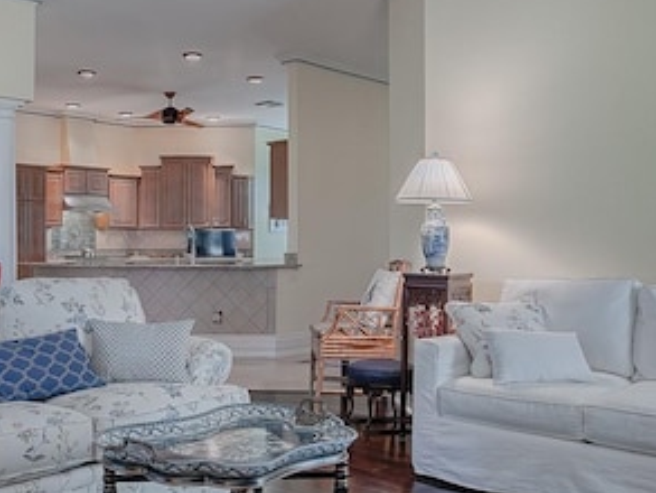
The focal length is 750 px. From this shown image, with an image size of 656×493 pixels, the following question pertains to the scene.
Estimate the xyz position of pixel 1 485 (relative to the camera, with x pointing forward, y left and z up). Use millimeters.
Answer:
(2325, 1078, -793)

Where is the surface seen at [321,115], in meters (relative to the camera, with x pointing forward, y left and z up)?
(7.88, 0.11, 1.35)

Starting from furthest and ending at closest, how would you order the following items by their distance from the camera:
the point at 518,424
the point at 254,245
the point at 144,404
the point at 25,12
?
the point at 254,245 > the point at 25,12 > the point at 518,424 > the point at 144,404

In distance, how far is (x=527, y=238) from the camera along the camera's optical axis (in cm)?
457

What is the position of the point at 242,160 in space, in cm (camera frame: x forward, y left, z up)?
(1125, 131, 129)

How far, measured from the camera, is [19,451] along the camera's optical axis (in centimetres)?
233

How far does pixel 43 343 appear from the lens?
2967mm

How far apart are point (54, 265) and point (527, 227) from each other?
5.02 m

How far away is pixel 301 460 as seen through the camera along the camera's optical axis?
7.07 feet

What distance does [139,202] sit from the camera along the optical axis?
10.6m

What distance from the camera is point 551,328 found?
406 centimetres

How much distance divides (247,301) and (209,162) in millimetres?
3630

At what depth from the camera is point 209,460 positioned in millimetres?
2023

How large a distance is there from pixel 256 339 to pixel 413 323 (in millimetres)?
3763

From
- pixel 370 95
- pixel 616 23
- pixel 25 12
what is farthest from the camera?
pixel 370 95

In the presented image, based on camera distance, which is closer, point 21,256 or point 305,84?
point 305,84

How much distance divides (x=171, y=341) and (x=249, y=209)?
798cm

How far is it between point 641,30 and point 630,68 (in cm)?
19

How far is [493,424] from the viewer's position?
362cm

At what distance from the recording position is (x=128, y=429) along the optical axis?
7.58ft

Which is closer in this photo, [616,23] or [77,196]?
[616,23]

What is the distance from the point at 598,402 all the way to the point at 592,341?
63 cm

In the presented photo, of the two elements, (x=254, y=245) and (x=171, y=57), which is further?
(x=254, y=245)
